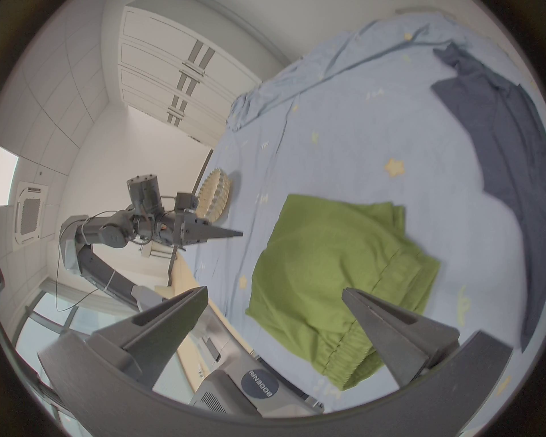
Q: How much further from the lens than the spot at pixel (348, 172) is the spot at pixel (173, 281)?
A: That's about 227.6 cm.
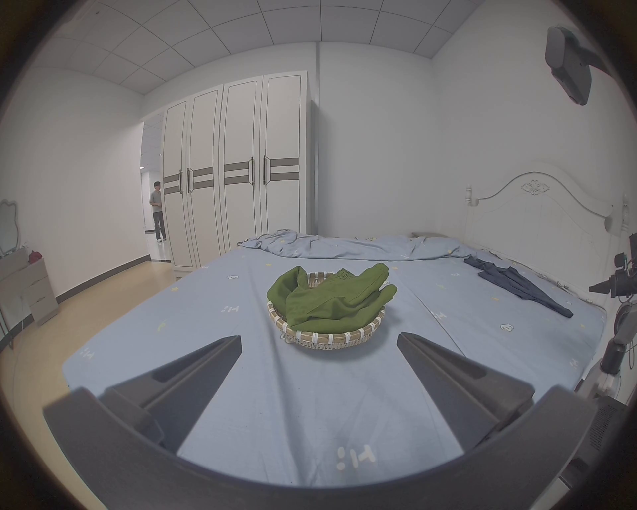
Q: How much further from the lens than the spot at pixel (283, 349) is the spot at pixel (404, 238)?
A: That's about 82.2 cm.
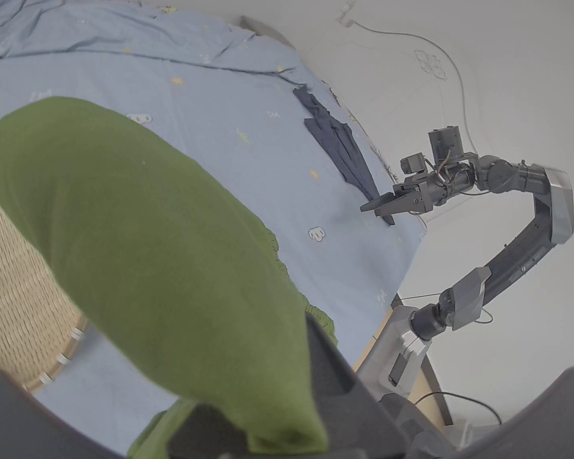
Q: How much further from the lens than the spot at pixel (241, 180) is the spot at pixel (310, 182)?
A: That's about 14.7 cm.
